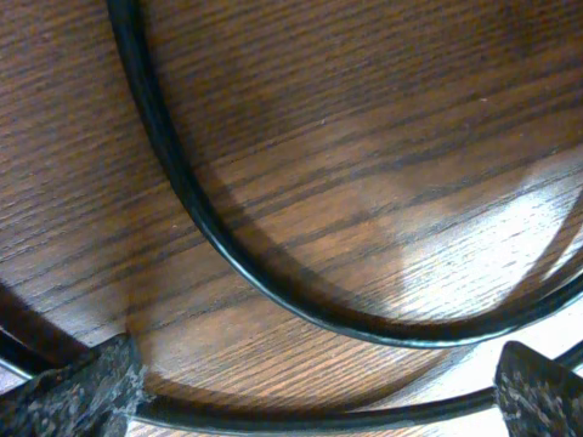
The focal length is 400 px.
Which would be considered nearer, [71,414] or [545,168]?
[71,414]

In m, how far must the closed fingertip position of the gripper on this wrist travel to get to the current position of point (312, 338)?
0.015

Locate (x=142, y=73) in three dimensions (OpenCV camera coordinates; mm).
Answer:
(-30, -29, 83)

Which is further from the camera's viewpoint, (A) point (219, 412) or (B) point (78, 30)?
(A) point (219, 412)

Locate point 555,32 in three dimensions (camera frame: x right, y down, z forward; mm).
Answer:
(69, -49, 97)

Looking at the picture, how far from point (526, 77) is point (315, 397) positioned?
0.107 meters

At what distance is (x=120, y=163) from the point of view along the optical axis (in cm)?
8.9

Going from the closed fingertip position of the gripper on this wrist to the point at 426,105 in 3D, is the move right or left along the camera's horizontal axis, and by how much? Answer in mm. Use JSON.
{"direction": "right", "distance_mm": 26}

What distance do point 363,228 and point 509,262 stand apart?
0.164ft

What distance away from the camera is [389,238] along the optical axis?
10.5 centimetres

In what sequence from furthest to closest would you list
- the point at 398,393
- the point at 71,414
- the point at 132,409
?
the point at 398,393, the point at 132,409, the point at 71,414

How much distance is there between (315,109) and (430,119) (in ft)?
0.100

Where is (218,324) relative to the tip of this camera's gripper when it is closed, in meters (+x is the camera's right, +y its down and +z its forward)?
(-0.026, -0.007, 0.009)

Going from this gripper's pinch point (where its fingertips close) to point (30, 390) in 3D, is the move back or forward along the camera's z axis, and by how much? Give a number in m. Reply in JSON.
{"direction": "back", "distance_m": 0.026}

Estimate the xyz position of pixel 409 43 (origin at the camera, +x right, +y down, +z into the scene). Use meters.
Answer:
(0.028, -0.042, 0.092)

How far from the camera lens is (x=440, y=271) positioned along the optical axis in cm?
11.1

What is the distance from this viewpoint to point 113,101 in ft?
0.280

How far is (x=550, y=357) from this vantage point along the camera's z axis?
0.129m

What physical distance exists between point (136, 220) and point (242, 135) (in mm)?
31

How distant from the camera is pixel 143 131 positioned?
8.8 cm

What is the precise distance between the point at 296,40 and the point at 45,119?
55 millimetres

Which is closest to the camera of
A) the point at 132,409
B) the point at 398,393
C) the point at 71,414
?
the point at 71,414

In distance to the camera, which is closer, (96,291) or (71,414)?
(71,414)

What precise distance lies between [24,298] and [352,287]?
78mm

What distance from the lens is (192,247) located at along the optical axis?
9.7 cm

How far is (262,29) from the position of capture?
86mm

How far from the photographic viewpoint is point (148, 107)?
8.5cm
